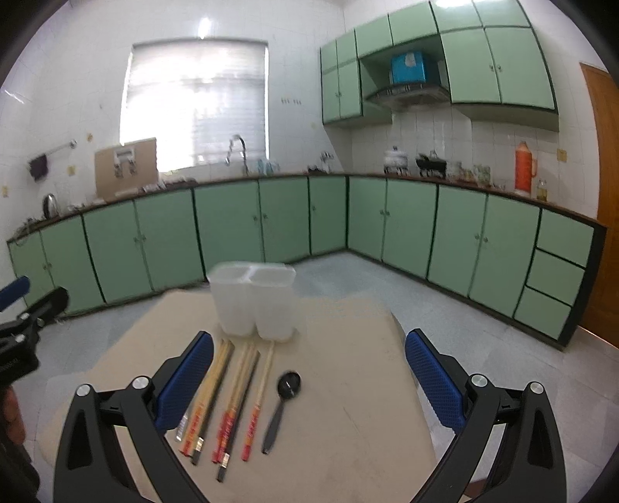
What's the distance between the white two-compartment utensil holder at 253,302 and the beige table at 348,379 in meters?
Around 0.20m.
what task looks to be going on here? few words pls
sorting utensils into a holder
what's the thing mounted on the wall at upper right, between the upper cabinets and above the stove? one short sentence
It's a range hood.
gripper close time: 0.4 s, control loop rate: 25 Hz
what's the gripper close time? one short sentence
The gripper close time is 0.4 s.
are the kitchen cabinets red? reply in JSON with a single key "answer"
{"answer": "no"}
